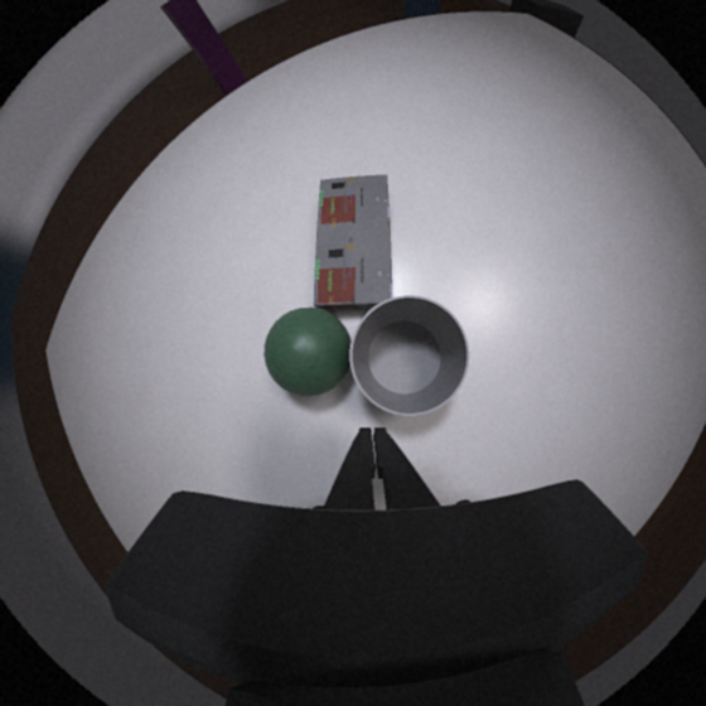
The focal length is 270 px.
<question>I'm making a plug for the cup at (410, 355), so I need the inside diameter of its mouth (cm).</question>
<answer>approximately 7 centimeters</answer>
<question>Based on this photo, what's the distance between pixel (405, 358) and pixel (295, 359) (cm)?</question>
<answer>approximately 9 centimeters</answer>
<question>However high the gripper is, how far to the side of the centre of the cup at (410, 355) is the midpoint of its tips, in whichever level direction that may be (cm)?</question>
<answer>approximately 5 centimeters</answer>
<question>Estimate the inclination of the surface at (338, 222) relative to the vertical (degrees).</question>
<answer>approximately 90 degrees</answer>
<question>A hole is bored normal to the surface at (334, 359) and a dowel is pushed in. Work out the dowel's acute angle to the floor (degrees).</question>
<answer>approximately 38 degrees</answer>
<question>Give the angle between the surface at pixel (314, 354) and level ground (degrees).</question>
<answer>approximately 25 degrees</answer>
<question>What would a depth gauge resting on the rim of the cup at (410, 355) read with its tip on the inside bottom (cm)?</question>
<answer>approximately 7 centimeters</answer>
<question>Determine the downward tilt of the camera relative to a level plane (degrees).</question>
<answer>approximately 81 degrees</answer>
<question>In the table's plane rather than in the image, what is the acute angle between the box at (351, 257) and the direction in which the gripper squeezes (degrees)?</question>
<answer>approximately 90 degrees</answer>
